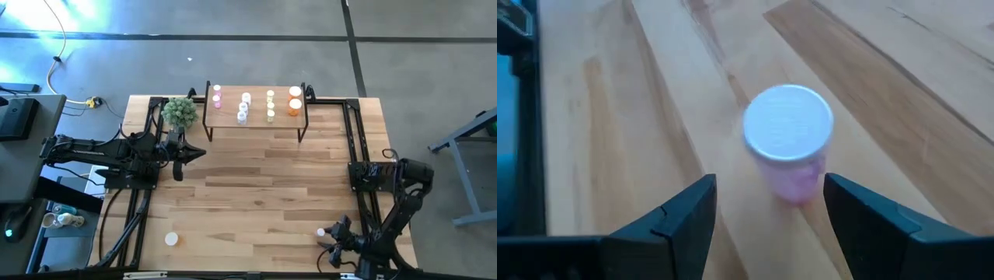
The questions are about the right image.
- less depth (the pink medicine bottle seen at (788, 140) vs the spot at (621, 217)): The pink medicine bottle seen at (788, 140).
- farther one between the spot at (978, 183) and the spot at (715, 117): The spot at (715, 117).
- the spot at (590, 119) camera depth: 18 cm.
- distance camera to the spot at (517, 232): 14 cm.
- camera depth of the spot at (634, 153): 16 cm.
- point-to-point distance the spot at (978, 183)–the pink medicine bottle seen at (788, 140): 11 cm.
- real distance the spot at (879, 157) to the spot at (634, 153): 14 cm.
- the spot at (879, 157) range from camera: 13 cm.
